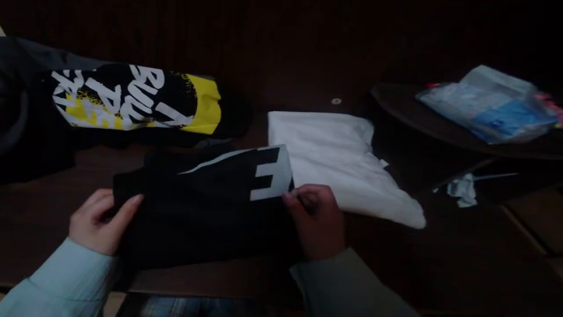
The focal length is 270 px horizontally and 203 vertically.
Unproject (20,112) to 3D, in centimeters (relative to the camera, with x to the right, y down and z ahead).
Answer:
(-38.8, -9.3, 32.1)

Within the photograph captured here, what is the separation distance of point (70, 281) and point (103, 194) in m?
0.106

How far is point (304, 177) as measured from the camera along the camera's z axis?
47.0 cm

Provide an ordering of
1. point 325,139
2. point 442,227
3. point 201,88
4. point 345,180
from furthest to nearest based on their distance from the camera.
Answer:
point 442,227 > point 325,139 > point 345,180 > point 201,88

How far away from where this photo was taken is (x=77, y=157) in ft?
1.268

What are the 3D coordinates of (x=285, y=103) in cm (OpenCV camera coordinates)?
(0.6, -16.3, 62.4)

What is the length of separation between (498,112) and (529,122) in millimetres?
36

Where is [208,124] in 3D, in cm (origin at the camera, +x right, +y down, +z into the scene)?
(-12.5, -7.9, 46.2)

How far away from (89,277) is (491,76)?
635 mm

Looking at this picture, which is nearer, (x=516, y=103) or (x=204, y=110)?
(x=204, y=110)

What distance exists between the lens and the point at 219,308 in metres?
0.485

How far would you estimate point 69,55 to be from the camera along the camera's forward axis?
14.26 inches

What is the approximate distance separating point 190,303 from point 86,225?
0.339 m

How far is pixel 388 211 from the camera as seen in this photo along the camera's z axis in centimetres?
48.8

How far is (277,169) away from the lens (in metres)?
0.349

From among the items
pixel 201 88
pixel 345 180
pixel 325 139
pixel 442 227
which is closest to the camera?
pixel 201 88

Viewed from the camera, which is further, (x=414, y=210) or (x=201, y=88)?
(x=414, y=210)

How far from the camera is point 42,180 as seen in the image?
0.355m

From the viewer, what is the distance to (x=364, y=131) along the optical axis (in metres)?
0.645

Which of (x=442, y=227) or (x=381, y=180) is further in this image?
(x=442, y=227)

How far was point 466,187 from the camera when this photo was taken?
705mm

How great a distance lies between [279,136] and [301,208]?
229 millimetres

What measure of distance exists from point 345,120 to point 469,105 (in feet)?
0.632
